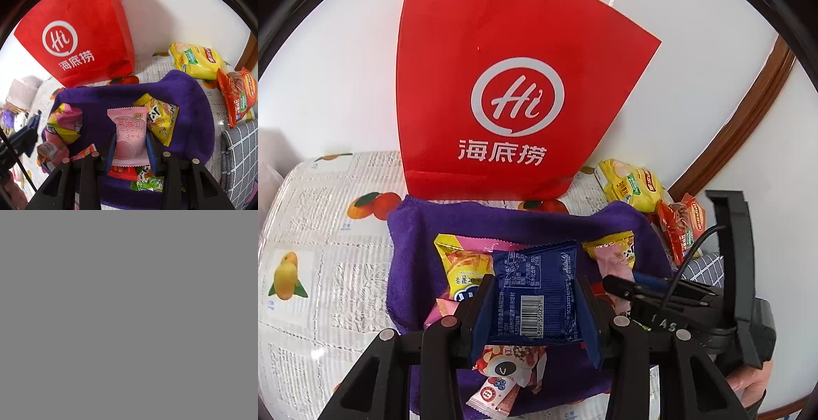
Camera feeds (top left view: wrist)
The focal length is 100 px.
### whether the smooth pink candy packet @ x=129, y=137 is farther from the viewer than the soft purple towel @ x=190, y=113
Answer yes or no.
No

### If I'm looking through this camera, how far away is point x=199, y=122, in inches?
The camera is 5.0 inches from point x=199, y=122.

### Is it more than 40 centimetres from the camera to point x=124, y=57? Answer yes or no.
No

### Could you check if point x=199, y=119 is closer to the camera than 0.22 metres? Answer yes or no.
Yes

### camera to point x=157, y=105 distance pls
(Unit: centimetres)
The depth is 13.3 centimetres.

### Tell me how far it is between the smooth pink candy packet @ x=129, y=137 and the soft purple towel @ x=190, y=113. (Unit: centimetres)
Roughly 11.0 centimetres.

